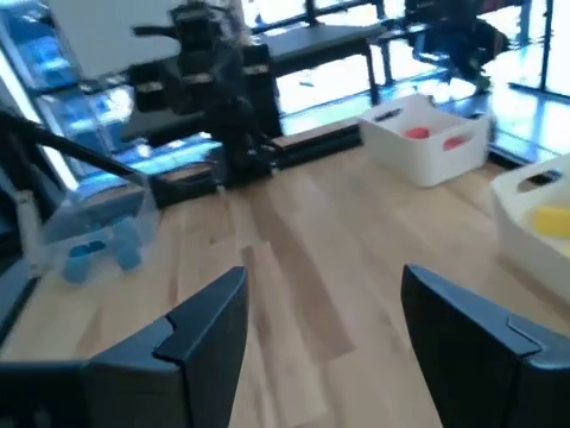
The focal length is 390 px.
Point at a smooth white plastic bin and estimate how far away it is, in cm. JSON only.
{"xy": [426, 159], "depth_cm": 54.9}
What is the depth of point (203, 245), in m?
0.58
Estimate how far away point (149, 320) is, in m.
0.46
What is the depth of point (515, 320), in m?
0.07
